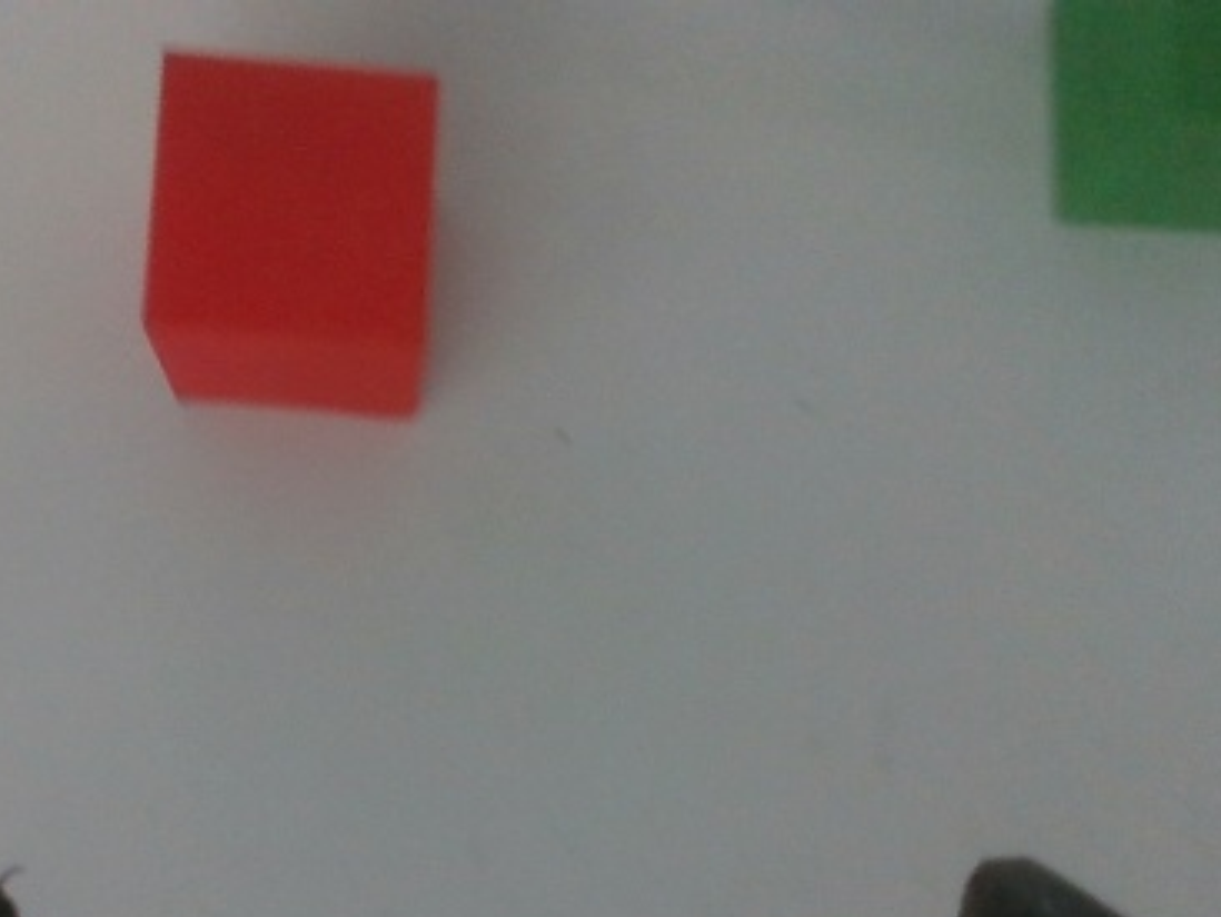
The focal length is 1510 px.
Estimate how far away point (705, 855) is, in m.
0.314
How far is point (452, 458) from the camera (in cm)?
32.2
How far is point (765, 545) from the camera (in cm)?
32.3
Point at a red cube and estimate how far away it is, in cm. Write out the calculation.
Position in the image: (298, 228)
Edges: (152, 224), (431, 247)
Size in pixels = √((431 - 152)² + (247 - 224)²) = 280 px
True size ≈ 5.0 cm
Distance = focal length · true size / size in pixels = 1510 · 5.0 / 280 = 27.0 cm
